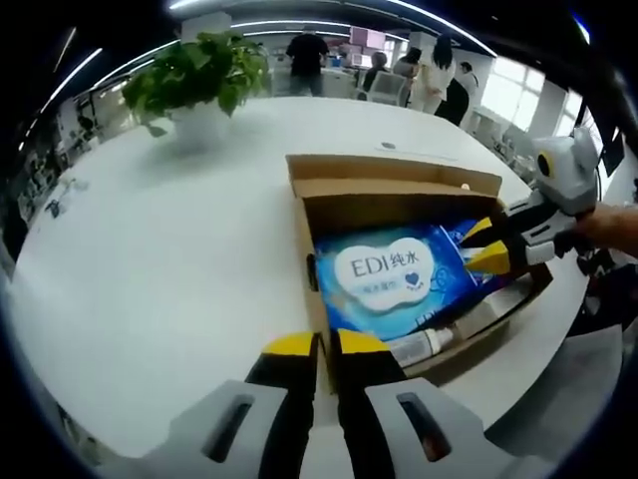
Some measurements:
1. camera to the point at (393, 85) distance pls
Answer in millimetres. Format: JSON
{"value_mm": 1989}
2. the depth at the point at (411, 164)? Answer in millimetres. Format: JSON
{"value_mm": 351}
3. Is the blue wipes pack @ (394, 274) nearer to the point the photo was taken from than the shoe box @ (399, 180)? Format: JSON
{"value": true}
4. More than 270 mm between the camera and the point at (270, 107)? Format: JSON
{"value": true}
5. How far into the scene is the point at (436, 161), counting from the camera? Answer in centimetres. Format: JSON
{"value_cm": 48.7}
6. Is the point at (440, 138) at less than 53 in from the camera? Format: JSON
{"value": true}
